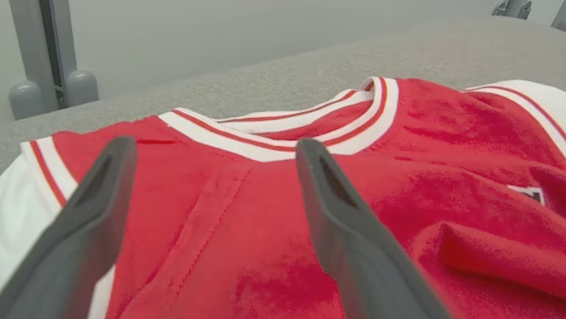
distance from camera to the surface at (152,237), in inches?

~7.1in

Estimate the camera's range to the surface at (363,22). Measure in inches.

~31.6in

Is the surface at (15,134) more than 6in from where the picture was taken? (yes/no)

yes

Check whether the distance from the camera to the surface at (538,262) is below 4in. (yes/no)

no

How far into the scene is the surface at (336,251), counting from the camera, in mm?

~83mm

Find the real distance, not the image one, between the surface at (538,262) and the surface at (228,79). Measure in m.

~0.240m

